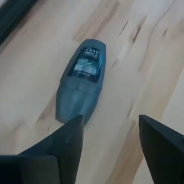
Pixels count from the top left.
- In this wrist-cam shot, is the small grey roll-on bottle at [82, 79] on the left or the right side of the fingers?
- Pretty sure it's left.
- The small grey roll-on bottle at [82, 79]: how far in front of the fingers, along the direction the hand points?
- That'd be 6.7 cm.
